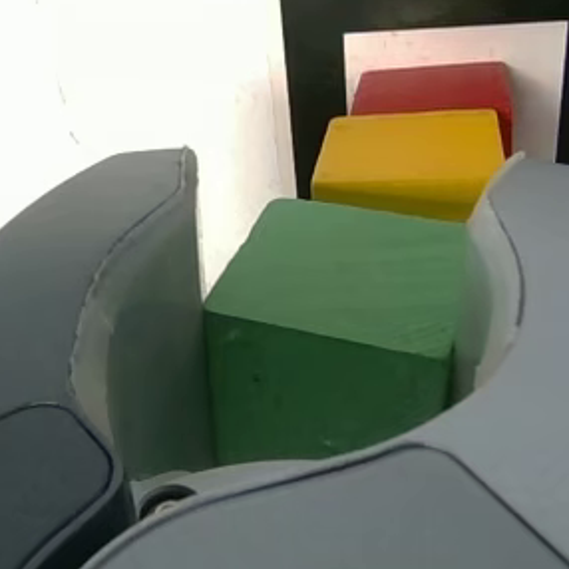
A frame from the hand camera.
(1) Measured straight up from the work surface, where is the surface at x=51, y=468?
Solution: 0.187 m
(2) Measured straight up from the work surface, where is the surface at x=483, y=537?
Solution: 0.190 m
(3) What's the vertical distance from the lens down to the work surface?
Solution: 0.230 m
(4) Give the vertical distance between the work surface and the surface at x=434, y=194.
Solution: 0.092 m
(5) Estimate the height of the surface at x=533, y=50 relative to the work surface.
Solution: 0.000 m
